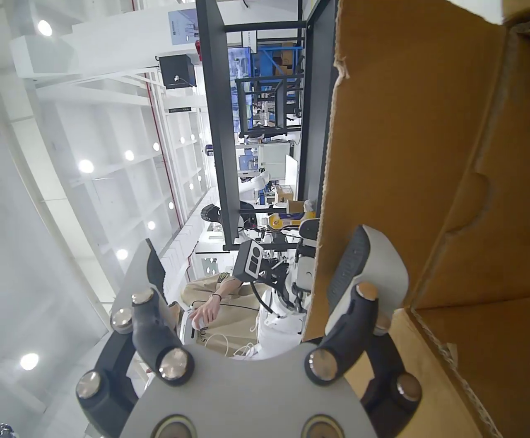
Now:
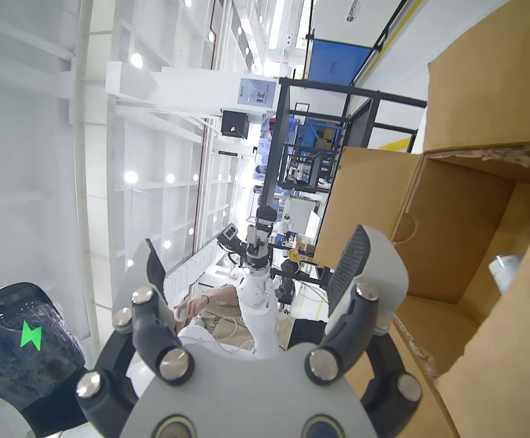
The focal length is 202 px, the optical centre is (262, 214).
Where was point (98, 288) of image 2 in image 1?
[97, 288]
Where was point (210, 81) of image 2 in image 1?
[133, 26]
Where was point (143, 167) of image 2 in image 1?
[95, 151]
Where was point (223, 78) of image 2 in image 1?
[148, 17]
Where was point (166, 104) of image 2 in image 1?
[92, 68]
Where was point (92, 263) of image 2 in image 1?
[81, 267]
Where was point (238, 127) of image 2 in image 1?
[182, 74]
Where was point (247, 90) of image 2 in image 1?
[180, 25]
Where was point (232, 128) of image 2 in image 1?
[176, 77]
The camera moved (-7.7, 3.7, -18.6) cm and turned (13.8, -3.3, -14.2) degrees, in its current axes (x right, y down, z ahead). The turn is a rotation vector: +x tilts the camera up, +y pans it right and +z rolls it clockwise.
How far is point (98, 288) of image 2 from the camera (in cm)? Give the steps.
In image 1: (97, 288)
Lens distortion: too large to triangulate
Estimated depth ≈ 309.9 cm
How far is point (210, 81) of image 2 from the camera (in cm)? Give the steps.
In image 1: (133, 26)
Lens distortion: too large to triangulate
Estimated depth ≈ 339.8 cm
